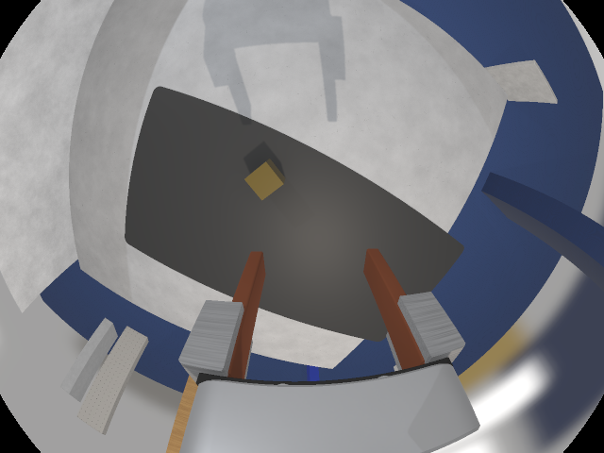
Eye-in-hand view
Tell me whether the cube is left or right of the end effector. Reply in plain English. It's left for the cube.
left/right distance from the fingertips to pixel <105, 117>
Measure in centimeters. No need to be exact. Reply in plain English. 36cm left, approximately.
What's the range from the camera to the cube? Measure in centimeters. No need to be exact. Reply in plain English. It's 26cm away.
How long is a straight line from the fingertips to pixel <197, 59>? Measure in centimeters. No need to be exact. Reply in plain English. Roughly 31cm.
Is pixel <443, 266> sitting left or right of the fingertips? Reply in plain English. Should be right.
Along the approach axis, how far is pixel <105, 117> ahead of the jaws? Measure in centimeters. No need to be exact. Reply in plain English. Still 16cm.
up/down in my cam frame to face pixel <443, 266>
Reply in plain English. It's down.
